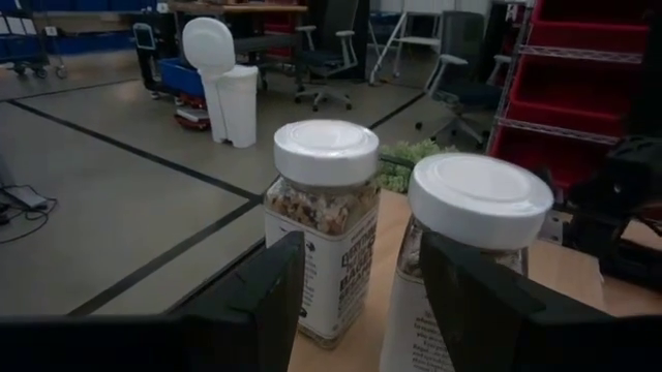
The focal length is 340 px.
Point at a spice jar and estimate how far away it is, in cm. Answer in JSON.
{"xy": [323, 194], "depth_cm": 13.1}
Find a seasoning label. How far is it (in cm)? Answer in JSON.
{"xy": [338, 254], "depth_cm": 13.8}
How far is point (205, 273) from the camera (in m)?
1.520
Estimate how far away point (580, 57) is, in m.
1.438
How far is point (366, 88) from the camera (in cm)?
410.4
